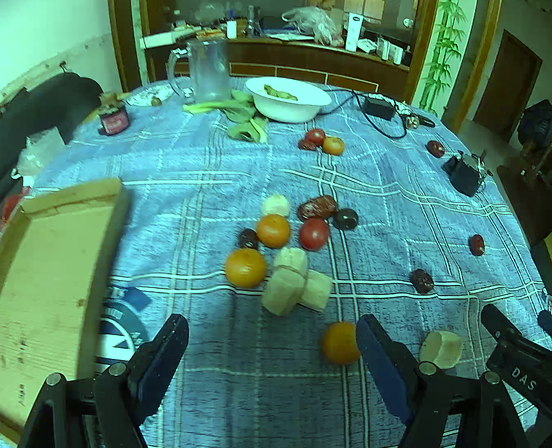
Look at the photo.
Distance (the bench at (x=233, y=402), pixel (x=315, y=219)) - 17.8 cm
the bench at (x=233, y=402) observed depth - 14.8 cm
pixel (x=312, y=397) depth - 15.3 cm
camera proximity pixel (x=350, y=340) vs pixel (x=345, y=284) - pixel (x=350, y=340)
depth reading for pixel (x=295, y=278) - 19.1 cm
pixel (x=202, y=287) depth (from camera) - 20.9 cm
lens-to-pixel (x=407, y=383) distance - 5.7 cm
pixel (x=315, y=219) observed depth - 24.1 cm
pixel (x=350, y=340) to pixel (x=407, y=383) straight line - 11.1 cm
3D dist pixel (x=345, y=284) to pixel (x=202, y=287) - 13.1 cm
